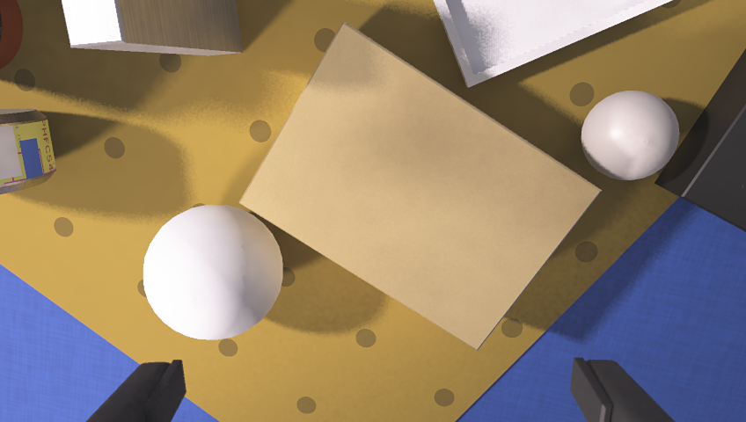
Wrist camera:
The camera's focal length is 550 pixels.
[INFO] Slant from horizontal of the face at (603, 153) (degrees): 51
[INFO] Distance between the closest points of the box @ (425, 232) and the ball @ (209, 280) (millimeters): 11
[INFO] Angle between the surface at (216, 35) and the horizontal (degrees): 90
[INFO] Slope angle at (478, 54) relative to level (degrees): 0
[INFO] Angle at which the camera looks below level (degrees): 75
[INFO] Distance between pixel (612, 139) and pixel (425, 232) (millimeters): 91
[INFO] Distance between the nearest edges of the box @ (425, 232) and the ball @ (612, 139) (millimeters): 7
